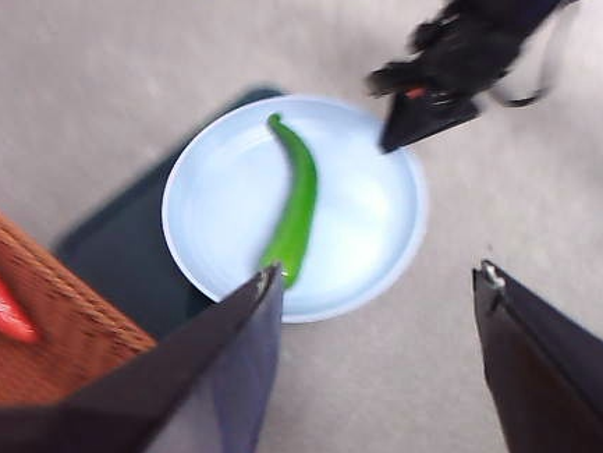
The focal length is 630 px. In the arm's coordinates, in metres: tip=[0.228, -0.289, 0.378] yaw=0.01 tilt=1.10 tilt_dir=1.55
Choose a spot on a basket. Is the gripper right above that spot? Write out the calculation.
Basket: pixel (50, 308)
Where the gripper would land: below the picture
Offset right in the picture ≈ -0.217 m
Offset up in the picture ≈ 0.158 m
Picture right, in the arm's axes = (cos(yaw), sin(yaw)) = (cos(0.01), sin(0.01)) = (1.000, 0.010)
Picture up, in the arm's axes = (-sin(yaw), cos(yaw)) = (-0.010, 1.000)
Move = offset right * picture right + offset up * picture up = -0.217 * (1.000, 0.010) + 0.158 * (-0.010, 1.000) = (-0.219, 0.156) m
Goal = tip + move = (0.228, -0.289) + (-0.219, 0.156) = (0.009, -0.133) m
Length of the move = sqrt((-0.219)^2 + 0.156^2) = 0.269 m
Lined up (within 0.02 m)? 0.269 >= 0.02, so no
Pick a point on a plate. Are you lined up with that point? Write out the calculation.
Plate: pixel (371, 225)
Where the gripper would land: below the picture
Offset right in the picture ≈ 0.013 m
Offset up in the picture ≈ 0.270 m
Picture right, in the arm's axes = (cos(yaw), sin(yaw)) = (cos(0.01), sin(0.01)) = (1.000, 0.010)
Picture up, in the arm's axes = (-sin(yaw), cos(yaw)) = (-0.010, 1.000)
Move = offset right * picture right + offset up * picture up = 0.013 * (1.000, 0.010) + 0.270 * (-0.010, 1.000) = (0.010, 0.270) m
Goal = tip + move = (0.228, -0.289) + (0.010, 0.270) = (0.238, -0.019) m
Length of the move = sqrt(0.010^2 + 0.270^2) = 0.270 m
Lined up (within 0.02 m)? 0.270 >= 0.02, so no
